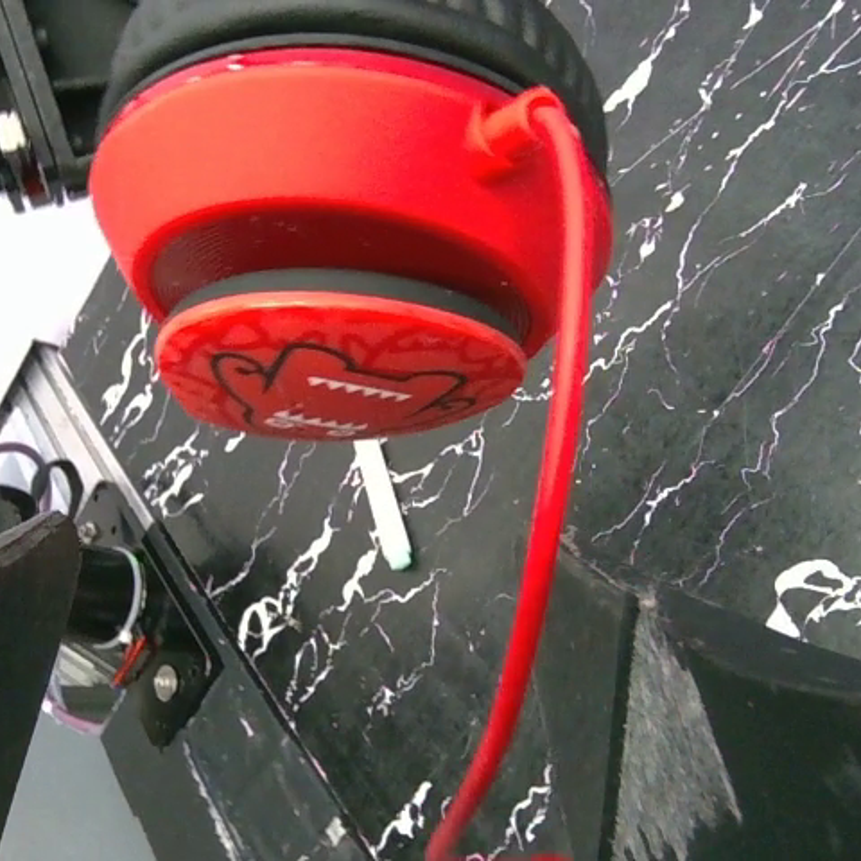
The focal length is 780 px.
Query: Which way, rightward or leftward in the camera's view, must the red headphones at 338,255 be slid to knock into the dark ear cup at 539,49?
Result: rightward
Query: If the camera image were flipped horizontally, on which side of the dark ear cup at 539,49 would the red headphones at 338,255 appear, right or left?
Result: right
